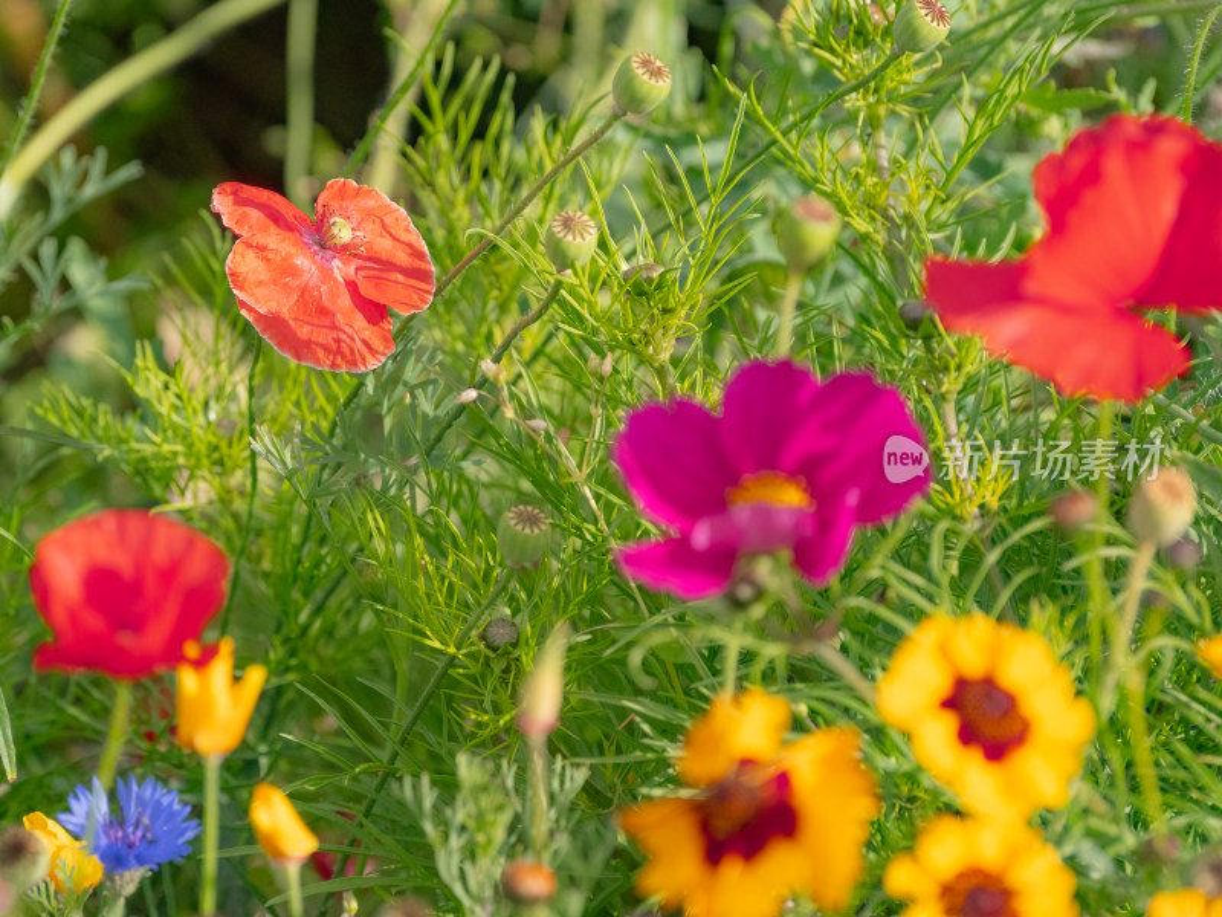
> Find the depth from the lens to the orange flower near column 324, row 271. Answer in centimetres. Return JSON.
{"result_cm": 55.1}
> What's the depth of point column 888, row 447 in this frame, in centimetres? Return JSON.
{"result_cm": 43.9}
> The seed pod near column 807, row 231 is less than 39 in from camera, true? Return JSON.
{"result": true}
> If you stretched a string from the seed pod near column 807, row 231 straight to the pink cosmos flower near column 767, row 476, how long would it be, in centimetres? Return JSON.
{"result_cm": 5.8}
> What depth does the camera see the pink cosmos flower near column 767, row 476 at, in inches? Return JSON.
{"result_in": 17.8}
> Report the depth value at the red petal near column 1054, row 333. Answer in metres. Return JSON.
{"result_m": 0.423}
